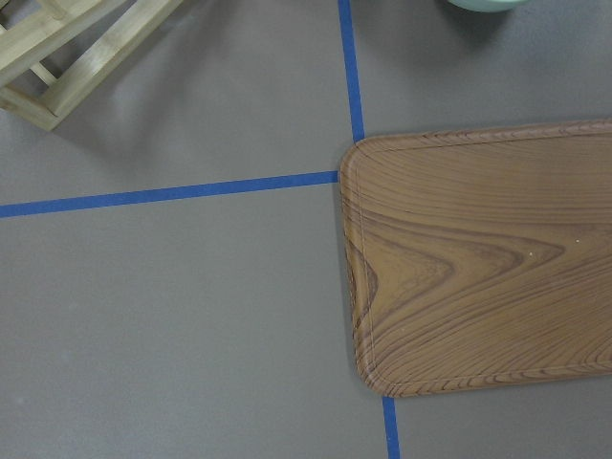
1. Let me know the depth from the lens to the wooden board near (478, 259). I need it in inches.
Approximately 14.6 inches.
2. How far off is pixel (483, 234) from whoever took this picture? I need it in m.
Around 0.370 meters.
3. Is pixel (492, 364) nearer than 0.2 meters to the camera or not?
no
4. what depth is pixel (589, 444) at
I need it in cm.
That's 38.3 centimeters.
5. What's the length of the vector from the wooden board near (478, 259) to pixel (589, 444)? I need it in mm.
Close to 192 millimeters.
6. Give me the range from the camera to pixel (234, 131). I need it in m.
0.378 meters or so.
